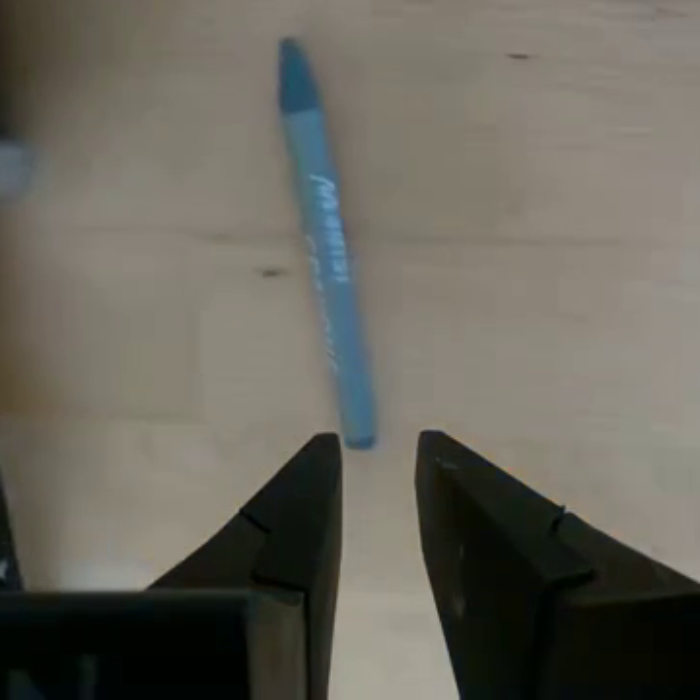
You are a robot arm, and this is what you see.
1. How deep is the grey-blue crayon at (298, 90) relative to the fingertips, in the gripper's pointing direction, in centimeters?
Estimated 3.8 cm.
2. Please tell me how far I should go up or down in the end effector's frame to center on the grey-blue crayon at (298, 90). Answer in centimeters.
Shift 6.2 cm up.
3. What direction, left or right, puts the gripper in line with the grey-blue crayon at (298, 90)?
My answer: left.
